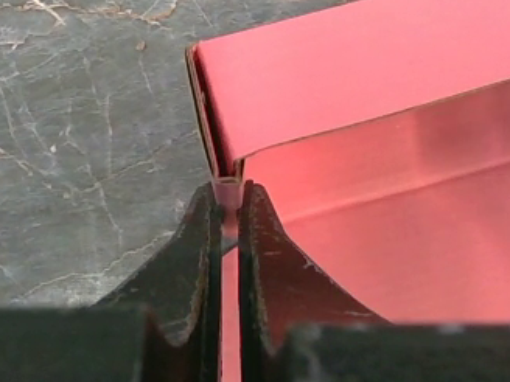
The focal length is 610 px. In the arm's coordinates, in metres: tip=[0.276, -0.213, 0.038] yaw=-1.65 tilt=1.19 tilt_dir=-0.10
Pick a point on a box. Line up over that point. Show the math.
Box: at (428, 244)
Where the gripper would land: (233, 205)
Error right in the image ≈ 0.057 m
Error up in the image ≈ -0.007 m
Image right, in the arm's axes = (cos(yaw), sin(yaw)) = (cos(-1.65), sin(-1.65)) = (-0.079, -0.997)
Image up, in the arm's axes = (-sin(yaw), cos(yaw)) = (0.997, -0.079)
Move = error right * image right + error up * image up = 0.057 * (-0.079, -0.997) + (-0.007) * (0.997, -0.079) = (-0.011, -0.056) m
New position = tip + move = (0.276, -0.213) + (-0.011, -0.056) = (0.265, -0.269) m
Distance to move = sqrt((-0.011)^2 + (-0.056)^2) = 0.057 m
Lined up already (within 0.02 m)? 0.057 >= 0.02, so no
